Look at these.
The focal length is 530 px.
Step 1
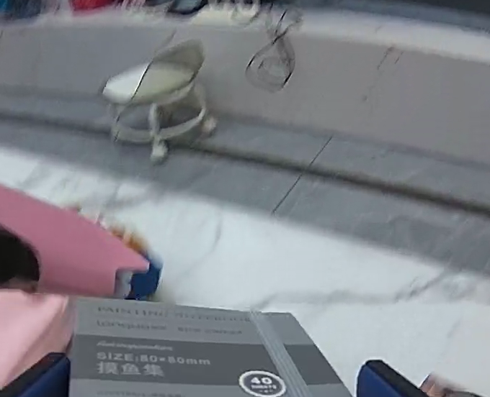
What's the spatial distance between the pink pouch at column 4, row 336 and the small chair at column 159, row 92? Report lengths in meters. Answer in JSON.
{"result_m": 1.17}
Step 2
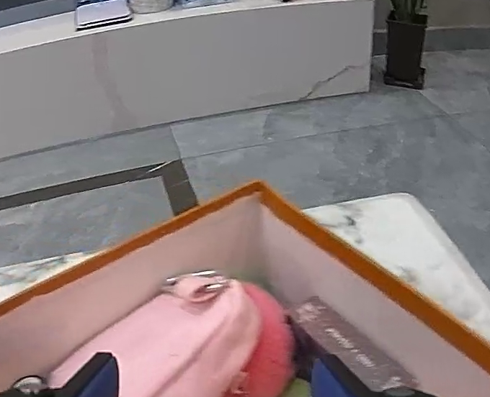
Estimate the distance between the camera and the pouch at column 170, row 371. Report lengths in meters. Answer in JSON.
{"result_m": 0.25}
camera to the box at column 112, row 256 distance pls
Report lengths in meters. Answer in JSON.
{"result_m": 0.29}
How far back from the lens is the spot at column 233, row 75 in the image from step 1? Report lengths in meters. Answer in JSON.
{"result_m": 1.64}
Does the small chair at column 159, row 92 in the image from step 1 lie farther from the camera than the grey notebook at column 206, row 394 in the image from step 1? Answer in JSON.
{"result": true}
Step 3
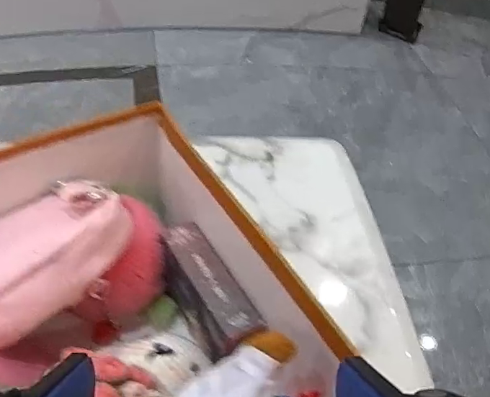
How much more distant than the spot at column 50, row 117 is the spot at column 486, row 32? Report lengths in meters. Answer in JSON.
{"result_m": 0.67}
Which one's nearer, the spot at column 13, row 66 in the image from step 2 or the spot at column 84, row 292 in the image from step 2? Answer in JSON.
{"result": "spot at column 84, row 292 in the image from step 2"}
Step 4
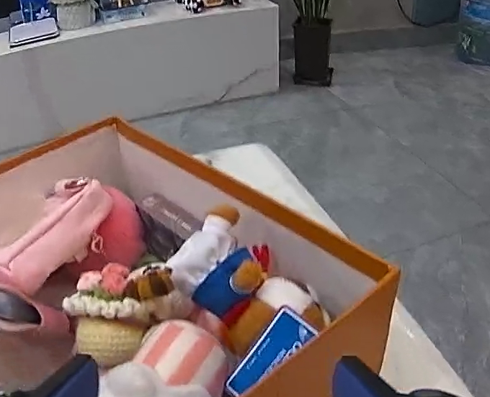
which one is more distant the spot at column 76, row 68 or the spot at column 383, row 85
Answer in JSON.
{"result": "spot at column 383, row 85"}
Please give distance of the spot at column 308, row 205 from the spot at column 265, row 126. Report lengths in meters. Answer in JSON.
{"result_m": 1.05}
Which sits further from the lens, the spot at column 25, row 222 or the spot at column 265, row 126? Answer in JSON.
{"result": "spot at column 265, row 126"}
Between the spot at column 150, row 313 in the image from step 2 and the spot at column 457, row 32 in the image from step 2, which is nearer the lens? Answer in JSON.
{"result": "spot at column 150, row 313 in the image from step 2"}
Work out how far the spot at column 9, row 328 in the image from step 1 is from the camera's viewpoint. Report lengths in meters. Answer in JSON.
{"result_m": 0.39}
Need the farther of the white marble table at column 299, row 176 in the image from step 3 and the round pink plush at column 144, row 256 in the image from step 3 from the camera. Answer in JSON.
{"result": "white marble table"}
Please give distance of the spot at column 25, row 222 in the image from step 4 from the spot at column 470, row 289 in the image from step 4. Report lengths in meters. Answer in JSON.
{"result_m": 0.89}
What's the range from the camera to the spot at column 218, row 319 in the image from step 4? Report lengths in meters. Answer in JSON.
{"result_m": 0.34}
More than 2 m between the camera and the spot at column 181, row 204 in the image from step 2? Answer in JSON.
{"result": false}
